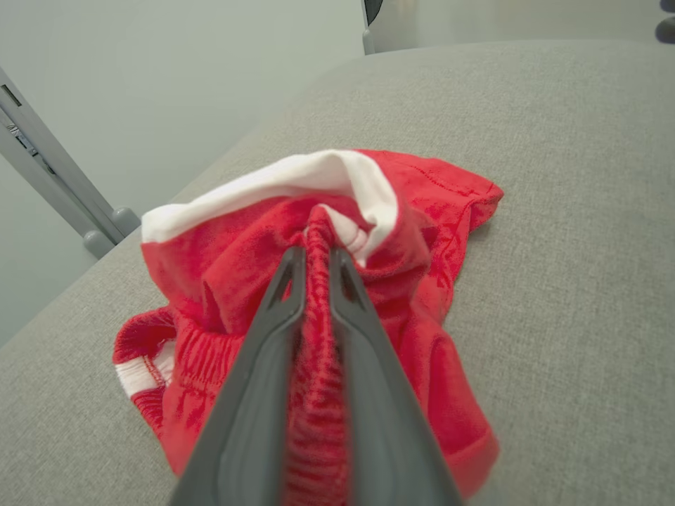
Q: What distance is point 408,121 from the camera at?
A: Point 408,121 sits about 355 mm away.
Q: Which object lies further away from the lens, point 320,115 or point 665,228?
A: I'd go with point 320,115.
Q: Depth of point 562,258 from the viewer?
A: It's 211 mm away.
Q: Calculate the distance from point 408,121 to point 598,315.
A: Around 246 mm, point to point.
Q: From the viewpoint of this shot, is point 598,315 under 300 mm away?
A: Yes.
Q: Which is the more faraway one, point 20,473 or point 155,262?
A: Point 20,473.
